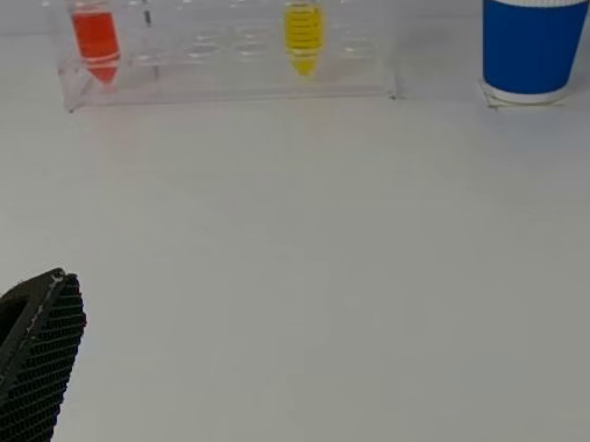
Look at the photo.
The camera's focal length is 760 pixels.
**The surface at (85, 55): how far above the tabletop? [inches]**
Its height is 1.4 inches.

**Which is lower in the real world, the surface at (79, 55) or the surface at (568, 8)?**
The surface at (79, 55) is lower.

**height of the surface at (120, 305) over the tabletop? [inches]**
Its height is 0.0 inches.

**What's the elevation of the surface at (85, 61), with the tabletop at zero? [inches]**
It's 1.2 inches up.

